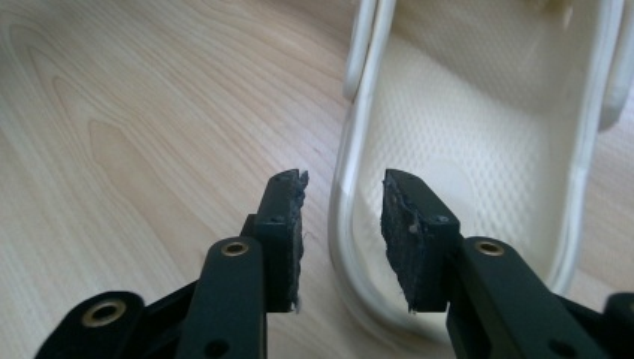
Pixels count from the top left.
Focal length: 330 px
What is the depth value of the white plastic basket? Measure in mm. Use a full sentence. From the viewpoint of this photo, the white plastic basket is 176 millimetres away.
